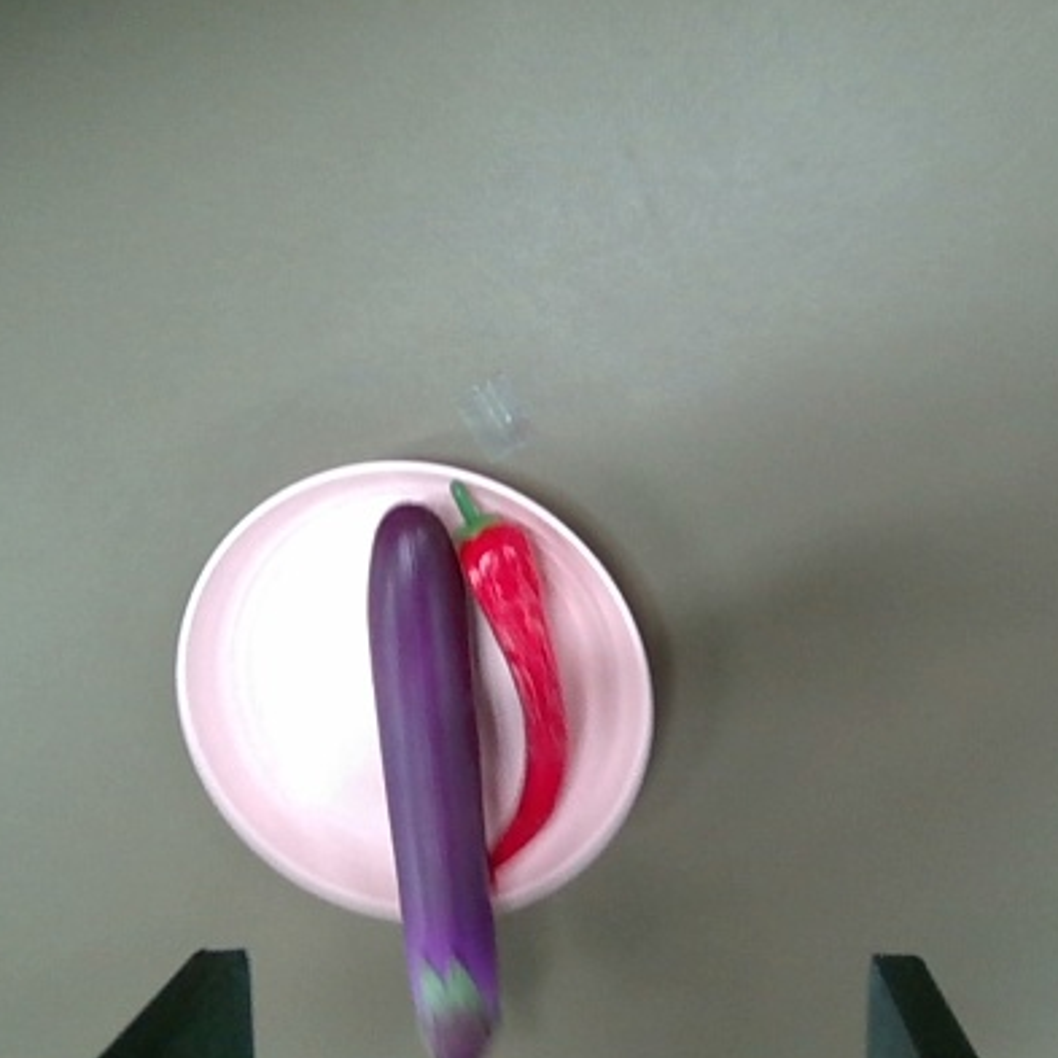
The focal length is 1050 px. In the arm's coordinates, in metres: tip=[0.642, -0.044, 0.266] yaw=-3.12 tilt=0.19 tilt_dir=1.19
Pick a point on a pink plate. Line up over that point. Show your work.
Pink plate: at (275, 706)
Spot straight below the gripper: (656, 559)
Offset right in the picture: about -0.162 m
Offset up in the picture: about -0.063 m
Picture right, in the arm's axes = (cos(yaw), sin(yaw)) = (cos(-3.12), sin(-3.12)) = (-1.000, -0.022)
Picture up, in the arm's axes = (-sin(yaw), cos(yaw)) = (0.022, -1.000)
Move = offset right * picture right + offset up * picture up = -0.162 * (-1.000, -0.022) + (-0.063) * (0.022, -1.000) = (0.161, 0.067) m
Goal = tip + move = (0.642, -0.044) + (0.161, 0.067) = (0.803, 0.023) m
Length of the move = sqrt(0.161^2 + 0.067^2) = 0.174 m
Lined up already (within 0.02 m)? 0.174 >= 0.02, so no
